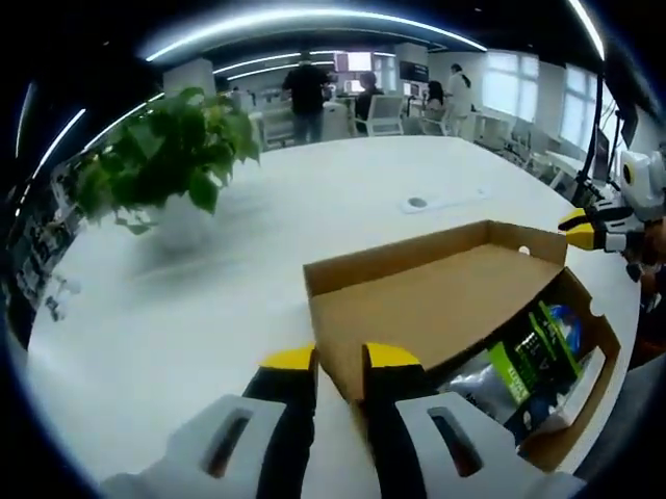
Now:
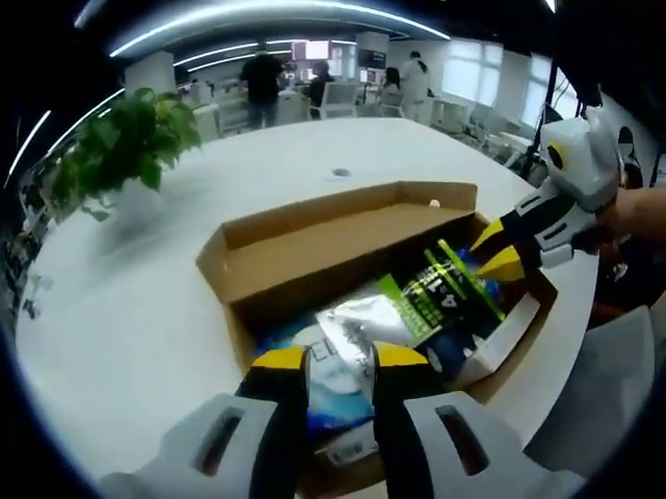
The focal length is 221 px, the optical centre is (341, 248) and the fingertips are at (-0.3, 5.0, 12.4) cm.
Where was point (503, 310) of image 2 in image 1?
[579, 366]
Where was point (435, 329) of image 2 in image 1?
[532, 392]
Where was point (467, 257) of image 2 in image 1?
[560, 317]
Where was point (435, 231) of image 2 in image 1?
[538, 296]
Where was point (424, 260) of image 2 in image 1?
[528, 325]
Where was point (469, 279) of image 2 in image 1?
[560, 339]
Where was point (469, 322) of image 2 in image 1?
[556, 381]
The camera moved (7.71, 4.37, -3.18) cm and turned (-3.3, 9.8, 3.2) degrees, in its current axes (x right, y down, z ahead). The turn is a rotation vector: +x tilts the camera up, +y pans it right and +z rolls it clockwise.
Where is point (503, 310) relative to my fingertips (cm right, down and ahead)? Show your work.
Same point in image 1: (579, 366)
Lens distortion: too large to triangulate
Estimated depth ≈ 18.0 cm
Right of the camera ≈ 17.2 cm
Down from the camera ≈ 6.6 cm
From the fingertips = (right, down, depth) - fingertips = (17.2, 6.6, 18.0) - (-0.3, 5.0, 12.4) = (17.5, 1.6, 5.6) cm
Is that point where the fingertips would close? no
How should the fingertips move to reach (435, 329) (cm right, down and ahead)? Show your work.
Same point in image 1: (532, 392)
Lens distortion: too large to triangulate
Estimated depth ≈ 17.7 cm
Right of the camera ≈ 8.6 cm
Down from the camera ≈ 7.3 cm
From the fingertips = (right, down, depth) - fingertips = (8.6, 7.3, 17.7) - (-0.3, 5.0, 12.4) = (8.9, 2.3, 5.3) cm
Is that point where the fingertips would close? no
